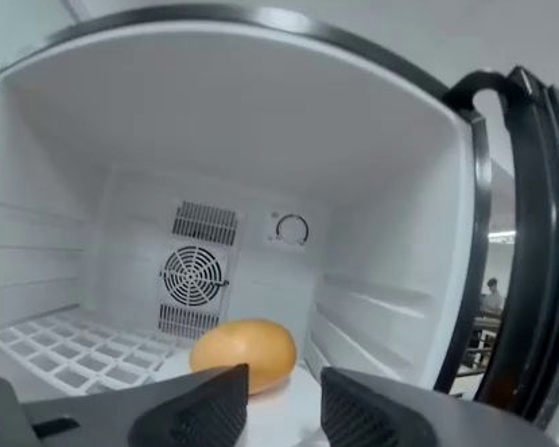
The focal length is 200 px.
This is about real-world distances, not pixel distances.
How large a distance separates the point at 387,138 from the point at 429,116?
0.096 ft

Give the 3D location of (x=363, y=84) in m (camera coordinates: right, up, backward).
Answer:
(0.042, 0.075, -0.096)

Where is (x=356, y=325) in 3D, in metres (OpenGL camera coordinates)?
(0.068, -0.087, -0.155)

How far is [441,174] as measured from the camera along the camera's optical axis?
0.358ft

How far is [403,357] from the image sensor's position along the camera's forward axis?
0.307 ft

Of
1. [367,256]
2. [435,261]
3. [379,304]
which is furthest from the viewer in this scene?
[367,256]

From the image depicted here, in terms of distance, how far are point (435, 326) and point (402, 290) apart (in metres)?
0.036

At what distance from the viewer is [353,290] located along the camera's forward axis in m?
0.179

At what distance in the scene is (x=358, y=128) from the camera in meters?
0.123

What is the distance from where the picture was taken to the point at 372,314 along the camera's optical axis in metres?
0.138

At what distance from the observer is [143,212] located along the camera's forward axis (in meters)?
0.269

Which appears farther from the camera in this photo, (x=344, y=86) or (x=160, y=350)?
(x=160, y=350)

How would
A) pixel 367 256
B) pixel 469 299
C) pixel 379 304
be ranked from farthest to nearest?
pixel 367 256 > pixel 379 304 > pixel 469 299

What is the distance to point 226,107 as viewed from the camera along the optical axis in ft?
0.438

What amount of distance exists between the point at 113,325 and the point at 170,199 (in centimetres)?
20.3

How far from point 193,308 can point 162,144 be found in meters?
0.209

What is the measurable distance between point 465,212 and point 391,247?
61mm

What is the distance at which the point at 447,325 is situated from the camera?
0.258 feet

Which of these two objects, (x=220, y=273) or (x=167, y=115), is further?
(x=220, y=273)

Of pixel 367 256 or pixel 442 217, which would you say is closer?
pixel 442 217

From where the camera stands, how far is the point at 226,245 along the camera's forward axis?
0.276 metres

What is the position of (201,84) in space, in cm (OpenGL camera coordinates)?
(-4.8, 8.8, -11.6)

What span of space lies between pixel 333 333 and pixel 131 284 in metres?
0.285
